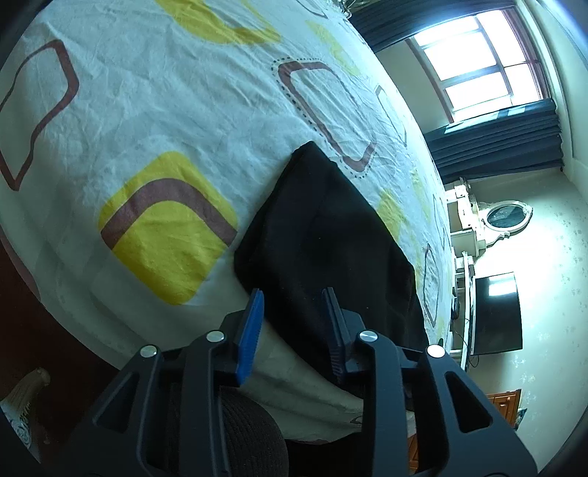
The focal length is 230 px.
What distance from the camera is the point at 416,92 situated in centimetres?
216.4

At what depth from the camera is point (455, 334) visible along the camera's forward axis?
60.42 inches

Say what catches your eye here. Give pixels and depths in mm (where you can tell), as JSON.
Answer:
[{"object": "window", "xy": [481, 62]}, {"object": "TV", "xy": [496, 312]}, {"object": "black pants", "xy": [327, 235], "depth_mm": 206}]

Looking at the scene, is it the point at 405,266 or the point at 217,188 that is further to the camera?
the point at 405,266

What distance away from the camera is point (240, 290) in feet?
0.49

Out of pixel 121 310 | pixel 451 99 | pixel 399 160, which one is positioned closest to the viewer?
pixel 121 310

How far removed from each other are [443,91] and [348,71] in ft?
9.15

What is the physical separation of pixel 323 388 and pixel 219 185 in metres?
0.21

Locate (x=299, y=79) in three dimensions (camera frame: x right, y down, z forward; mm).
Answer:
(9, -229, 270)

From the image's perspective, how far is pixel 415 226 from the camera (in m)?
0.53

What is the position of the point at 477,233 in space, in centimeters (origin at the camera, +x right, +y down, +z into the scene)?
(221.5, -4.9, 205.8)

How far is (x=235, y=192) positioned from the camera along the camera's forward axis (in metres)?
0.16

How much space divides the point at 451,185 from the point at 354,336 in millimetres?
3447

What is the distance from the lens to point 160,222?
0.386 feet

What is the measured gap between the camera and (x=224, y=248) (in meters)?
0.15

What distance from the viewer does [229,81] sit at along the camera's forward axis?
17.6cm

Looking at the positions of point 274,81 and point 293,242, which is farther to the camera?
point 274,81

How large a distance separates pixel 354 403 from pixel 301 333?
0.17 metres
